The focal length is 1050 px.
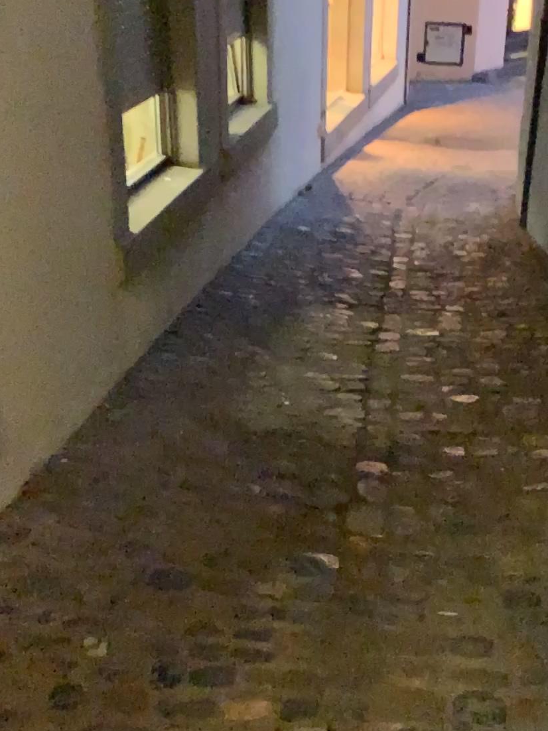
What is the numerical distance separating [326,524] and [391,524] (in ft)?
0.54

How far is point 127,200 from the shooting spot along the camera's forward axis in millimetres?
3539

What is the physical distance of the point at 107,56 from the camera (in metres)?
3.22

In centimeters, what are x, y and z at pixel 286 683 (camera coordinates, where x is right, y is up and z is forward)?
(3, -63, 210)

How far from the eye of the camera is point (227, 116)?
4.69 m

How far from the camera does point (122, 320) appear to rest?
11.5 feet

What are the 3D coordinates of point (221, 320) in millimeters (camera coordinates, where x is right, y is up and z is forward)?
(-201, 176, 4121)

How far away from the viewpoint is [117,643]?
2204 mm

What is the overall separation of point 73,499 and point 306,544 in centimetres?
62

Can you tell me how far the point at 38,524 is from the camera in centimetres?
261

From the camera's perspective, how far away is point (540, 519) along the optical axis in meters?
2.67

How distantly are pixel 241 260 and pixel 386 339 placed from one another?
1.20 metres

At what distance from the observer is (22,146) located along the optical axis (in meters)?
2.60

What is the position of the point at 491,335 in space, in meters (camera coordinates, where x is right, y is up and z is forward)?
(0.83, 0.11, 3.97)

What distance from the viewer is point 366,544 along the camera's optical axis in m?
2.58
